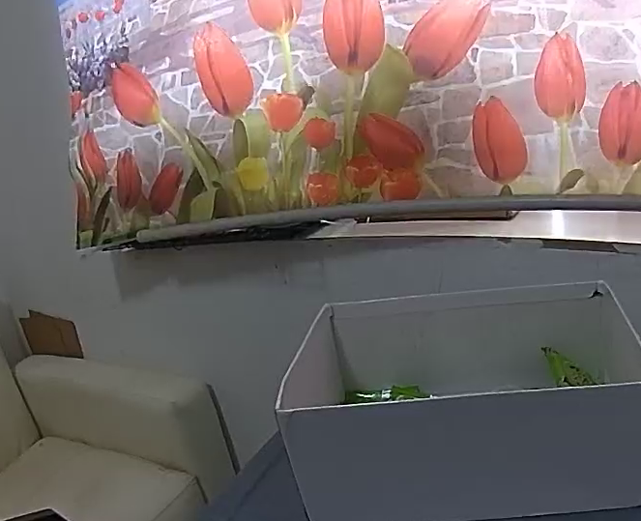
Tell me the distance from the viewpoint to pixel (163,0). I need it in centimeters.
Roughly 79.3 cm from the viewpoint.

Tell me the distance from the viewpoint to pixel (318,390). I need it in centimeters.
Roughly 55.3 cm from the viewpoint.

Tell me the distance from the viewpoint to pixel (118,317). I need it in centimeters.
Roughly 116.9 cm from the viewpoint.

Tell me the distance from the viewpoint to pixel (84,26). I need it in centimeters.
Roughly 90.3 cm from the viewpoint.

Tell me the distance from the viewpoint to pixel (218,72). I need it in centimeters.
Roughly 78.7 cm from the viewpoint.

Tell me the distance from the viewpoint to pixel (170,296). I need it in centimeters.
Roughly 105.6 cm from the viewpoint.

